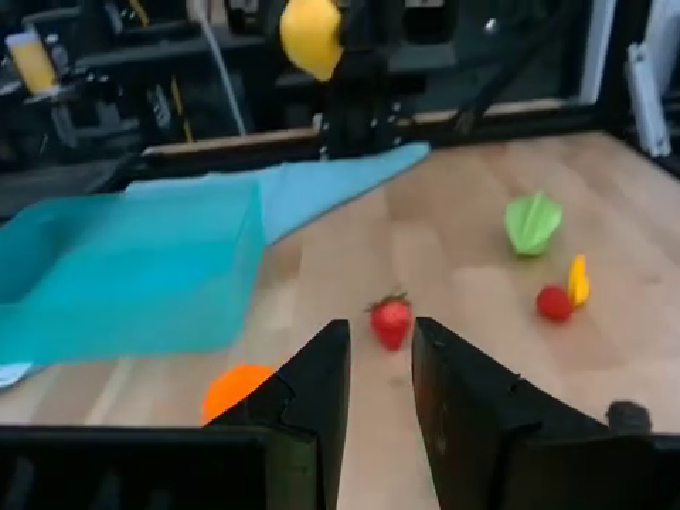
- How far forward along the approach axis does the orange ball at (x=234, y=384) sit relative to the gripper's fingertips? Give it in centimeters. Round it.
- 14 cm
- What forward distance along the tool axis separates the fingertips from the strawberry at (x=388, y=312)? Give it in centimeters. Round it.
- 21 cm
- Does the hand have to go higher or lower in its camera image to point at the orange ball at (x=234, y=384)?
- down
- how far left-right is the orange ball at (x=234, y=384) relative to the hand
Give it in centimeters. Round it.
- left by 7 cm
